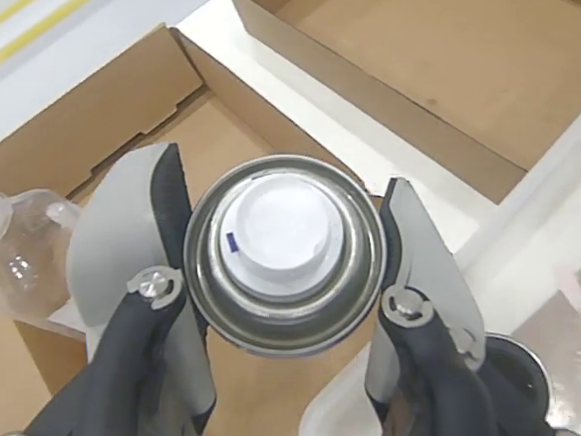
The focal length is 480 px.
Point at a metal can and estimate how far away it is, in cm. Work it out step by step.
Position in the image: (286, 243)
Opposite edges: (184, 255), (385, 255)
Size in pixels = 385 - 184 = 201 px
Real size ≈ 4.7 cm
Depth = focal length * real size / size in pixels = 480 * 4.7 / 201 = 11.2 cm
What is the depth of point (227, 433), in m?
0.298
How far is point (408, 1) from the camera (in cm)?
45.0
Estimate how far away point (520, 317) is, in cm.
29.2
